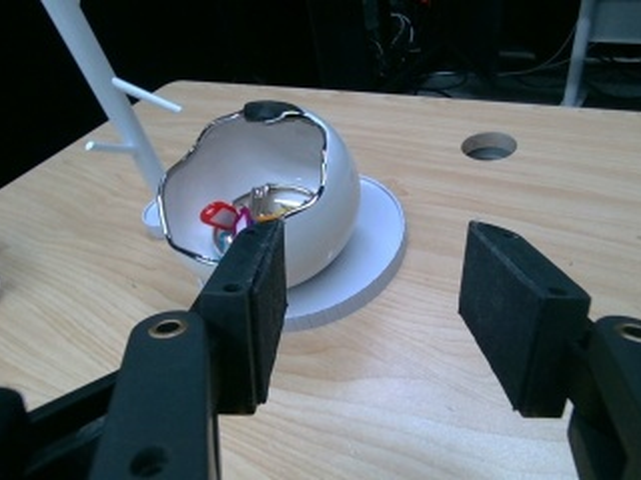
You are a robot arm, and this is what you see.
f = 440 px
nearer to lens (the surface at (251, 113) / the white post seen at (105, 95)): surface at (251, 113)
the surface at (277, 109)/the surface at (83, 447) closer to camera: surface at (83, 447)
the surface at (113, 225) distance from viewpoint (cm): 44.5
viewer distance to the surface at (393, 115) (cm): 48.0
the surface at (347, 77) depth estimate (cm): 165.3
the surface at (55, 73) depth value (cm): 98.9
